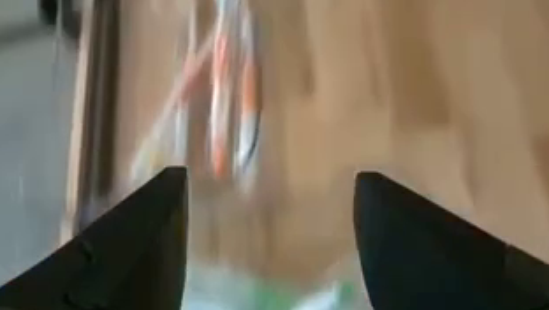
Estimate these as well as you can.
[request] What's the camera's distance to the point at (6, 2) (metres)?
[reply] 1.93
[request] Is the point at (284, 110) less than 0.19 m out from the lens?
[reply] nope
[request] From where the camera stands, is the point at (34, 208) or the point at (349, 66) closer?
[reply] point at (349, 66)
[request] Looking at this photo, would you say the point at (442, 266) is nearer to the camera than the point at (37, 238)?
[reply] yep
